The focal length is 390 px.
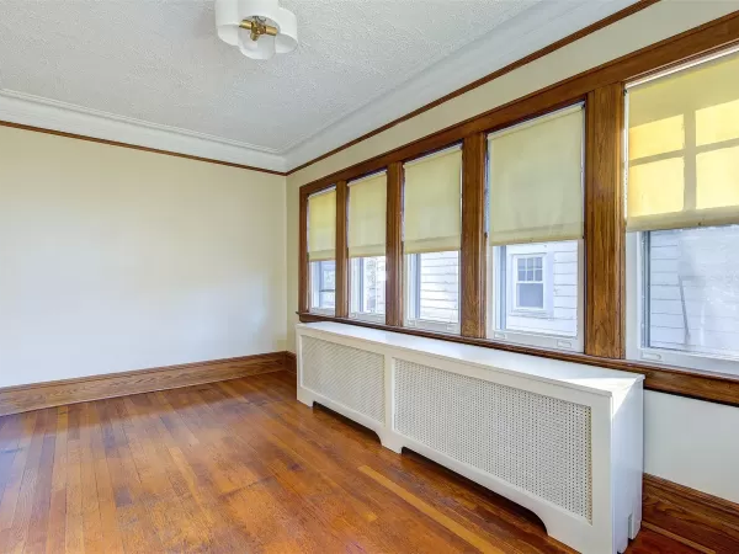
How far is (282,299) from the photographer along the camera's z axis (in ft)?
17.7

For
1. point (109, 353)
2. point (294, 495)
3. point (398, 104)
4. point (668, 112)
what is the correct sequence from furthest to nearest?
point (109, 353), point (398, 104), point (294, 495), point (668, 112)

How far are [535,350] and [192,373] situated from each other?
390 centimetres

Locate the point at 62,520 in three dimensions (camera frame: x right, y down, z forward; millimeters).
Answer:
(-1613, 1281, 2106)

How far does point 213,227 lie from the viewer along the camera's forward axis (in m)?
4.85

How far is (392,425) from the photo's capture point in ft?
9.28

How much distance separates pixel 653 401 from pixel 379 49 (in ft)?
8.99

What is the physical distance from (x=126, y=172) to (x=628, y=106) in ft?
15.2

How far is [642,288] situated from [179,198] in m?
4.61

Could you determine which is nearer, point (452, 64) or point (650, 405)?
point (650, 405)

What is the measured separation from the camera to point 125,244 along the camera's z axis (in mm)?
4301

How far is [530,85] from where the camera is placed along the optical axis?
2.46 m

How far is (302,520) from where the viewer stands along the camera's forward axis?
6.72ft

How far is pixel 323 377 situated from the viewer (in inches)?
143

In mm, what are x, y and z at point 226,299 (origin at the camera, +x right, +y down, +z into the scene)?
(-1789, 286, 4935)

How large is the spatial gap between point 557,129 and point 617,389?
156 centimetres

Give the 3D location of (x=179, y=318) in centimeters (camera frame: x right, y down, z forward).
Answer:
(-221, 48, 460)

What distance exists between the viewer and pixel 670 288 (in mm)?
1948

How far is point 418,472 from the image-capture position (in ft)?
8.23

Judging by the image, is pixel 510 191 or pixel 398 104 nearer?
pixel 510 191

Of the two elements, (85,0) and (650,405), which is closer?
(650,405)

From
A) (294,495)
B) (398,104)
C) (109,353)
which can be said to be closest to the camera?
(294,495)

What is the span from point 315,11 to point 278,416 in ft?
10.3
